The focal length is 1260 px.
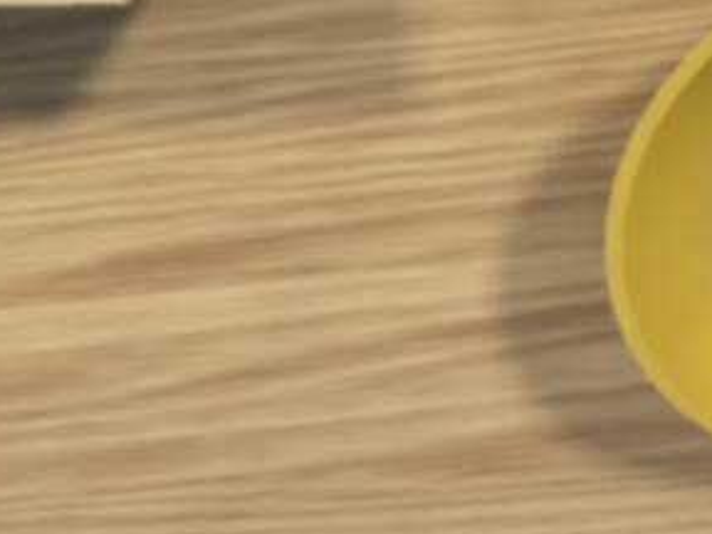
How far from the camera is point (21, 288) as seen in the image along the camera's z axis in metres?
0.265

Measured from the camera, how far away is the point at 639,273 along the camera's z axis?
0.229 m

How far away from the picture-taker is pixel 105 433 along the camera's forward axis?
27.9 centimetres

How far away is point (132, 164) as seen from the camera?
0.251m

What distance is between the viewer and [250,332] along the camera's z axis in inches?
10.45

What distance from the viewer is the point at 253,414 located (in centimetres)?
27.4

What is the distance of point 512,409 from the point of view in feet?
0.881
